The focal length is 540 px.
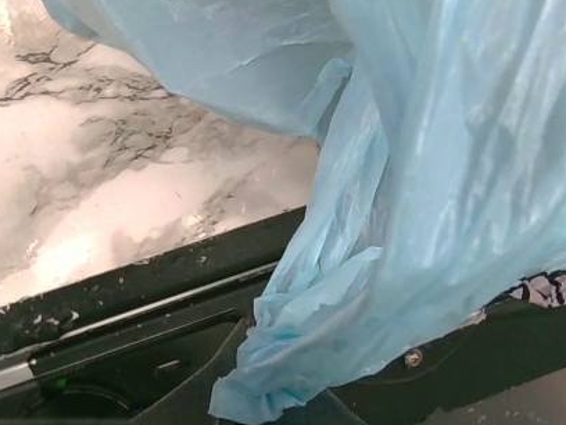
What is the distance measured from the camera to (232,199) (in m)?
0.273

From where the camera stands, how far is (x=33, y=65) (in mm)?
242

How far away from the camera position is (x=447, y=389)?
0.321 metres

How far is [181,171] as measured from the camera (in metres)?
0.265

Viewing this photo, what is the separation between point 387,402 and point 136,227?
178mm

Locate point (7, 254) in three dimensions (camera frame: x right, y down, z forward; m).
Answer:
(-0.132, 0.020, 0.259)

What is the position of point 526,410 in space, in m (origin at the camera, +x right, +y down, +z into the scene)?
(0.158, 0.128, 0.338)

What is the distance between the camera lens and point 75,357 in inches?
10.91

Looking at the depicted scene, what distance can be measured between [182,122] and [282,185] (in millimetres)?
57

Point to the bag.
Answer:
(462,134)

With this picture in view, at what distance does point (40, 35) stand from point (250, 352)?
0.191 meters

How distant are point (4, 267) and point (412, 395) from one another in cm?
23.5

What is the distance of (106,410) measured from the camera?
0.845 feet

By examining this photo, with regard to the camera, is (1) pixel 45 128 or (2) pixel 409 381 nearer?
(1) pixel 45 128

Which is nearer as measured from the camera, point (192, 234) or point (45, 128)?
point (45, 128)

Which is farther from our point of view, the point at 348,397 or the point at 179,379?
the point at 348,397

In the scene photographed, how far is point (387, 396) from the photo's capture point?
0.314 meters

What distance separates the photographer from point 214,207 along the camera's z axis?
0.272 meters
